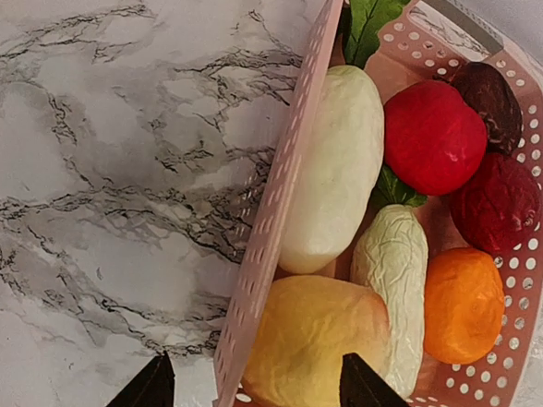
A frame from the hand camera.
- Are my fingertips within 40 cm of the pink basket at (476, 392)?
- Yep.
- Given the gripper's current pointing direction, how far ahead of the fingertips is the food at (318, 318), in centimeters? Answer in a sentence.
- The approach depth from the fingertips to the food at (318, 318) is about 3.0 cm.
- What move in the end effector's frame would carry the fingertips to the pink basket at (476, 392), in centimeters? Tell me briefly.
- Go 16.3 cm right, 10.3 cm down and 2.8 cm forward.
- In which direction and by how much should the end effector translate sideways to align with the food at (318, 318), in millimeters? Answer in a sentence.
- The TCP must translate sideways to align with the food at (318, 318), by 26 mm right.
